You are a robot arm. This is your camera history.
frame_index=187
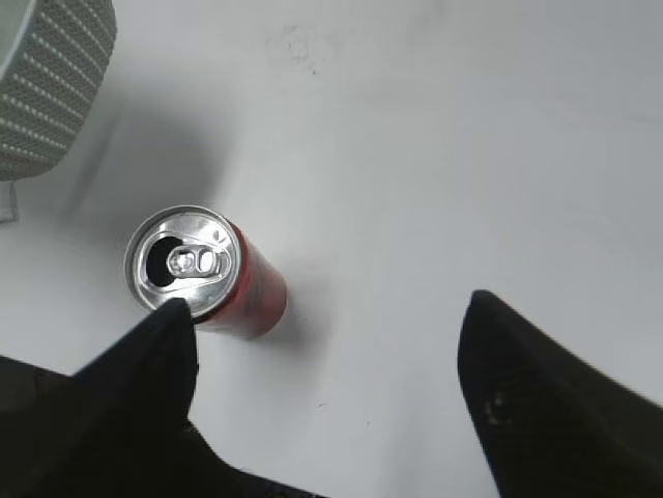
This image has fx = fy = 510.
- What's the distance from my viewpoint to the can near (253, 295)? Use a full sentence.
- The distance between the lens and the can near (253, 295) is 0.263 m.
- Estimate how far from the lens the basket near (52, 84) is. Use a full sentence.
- The basket near (52, 84) sits 0.255 m from the camera.
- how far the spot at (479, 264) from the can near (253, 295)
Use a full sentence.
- Measured in 3D, the distance from the spot at (479, 264) to the can near (253, 295) is 0.174 m.
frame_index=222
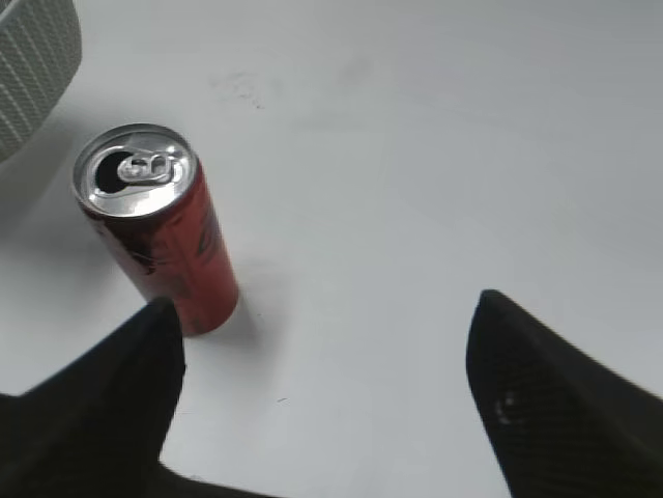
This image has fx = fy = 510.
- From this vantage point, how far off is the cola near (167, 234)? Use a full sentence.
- The estimated depth of the cola near (167, 234) from the camera is 0.229 m.
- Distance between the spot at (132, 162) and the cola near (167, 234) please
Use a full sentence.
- The spot at (132, 162) and the cola near (167, 234) sit about 0.035 m from each other.
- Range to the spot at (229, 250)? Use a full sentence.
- Measured from the camera, the spot at (229, 250) is 0.362 m away.
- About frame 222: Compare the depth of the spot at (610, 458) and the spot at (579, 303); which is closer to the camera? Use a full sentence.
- Of the two, the spot at (610, 458) and the spot at (579, 303), the one nearest the camera is the spot at (610, 458).
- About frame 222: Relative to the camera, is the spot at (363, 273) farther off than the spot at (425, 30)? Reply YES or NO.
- NO
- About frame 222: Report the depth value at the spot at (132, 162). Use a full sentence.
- Measured from the camera, the spot at (132, 162) is 0.229 m away.
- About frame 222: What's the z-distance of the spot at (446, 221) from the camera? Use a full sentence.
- From the lens, the spot at (446, 221) is about 0.380 m away.
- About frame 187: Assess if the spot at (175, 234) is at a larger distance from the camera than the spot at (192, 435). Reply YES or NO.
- NO
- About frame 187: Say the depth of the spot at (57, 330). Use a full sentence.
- The spot at (57, 330) has a depth from the camera of 0.368 m.
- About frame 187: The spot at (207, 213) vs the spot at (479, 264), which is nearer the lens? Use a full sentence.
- For the spot at (207, 213) versus the spot at (479, 264), closer to the camera is the spot at (207, 213).
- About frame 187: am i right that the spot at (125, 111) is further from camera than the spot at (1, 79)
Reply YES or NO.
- YES
